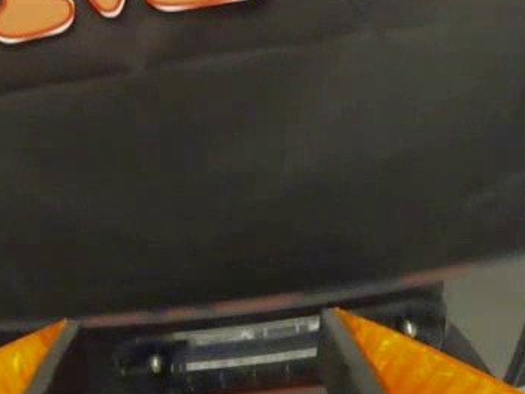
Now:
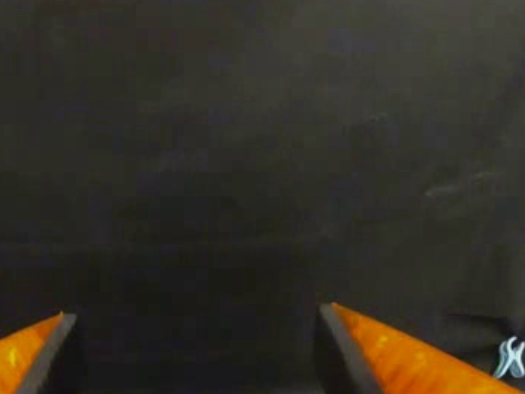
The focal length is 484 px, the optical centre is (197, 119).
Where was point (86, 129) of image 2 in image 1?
[174, 184]
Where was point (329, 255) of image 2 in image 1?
[391, 267]
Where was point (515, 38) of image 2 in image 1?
[518, 58]
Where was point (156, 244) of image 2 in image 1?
[243, 274]
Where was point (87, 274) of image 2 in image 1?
[186, 306]
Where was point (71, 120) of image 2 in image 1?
[161, 178]
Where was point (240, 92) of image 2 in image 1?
[295, 140]
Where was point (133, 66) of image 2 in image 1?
[207, 129]
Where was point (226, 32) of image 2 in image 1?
[277, 93]
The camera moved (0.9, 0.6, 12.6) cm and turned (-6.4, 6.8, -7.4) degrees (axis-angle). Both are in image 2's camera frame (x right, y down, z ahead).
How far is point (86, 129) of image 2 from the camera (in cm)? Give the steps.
Match in image 1: (174, 184)
Lens distortion: too large to triangulate
Depth ~ 55.3 cm
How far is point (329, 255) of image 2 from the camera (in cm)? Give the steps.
Match in image 1: (391, 267)
Lens distortion: too large to triangulate
Depth ~ 65.2 cm
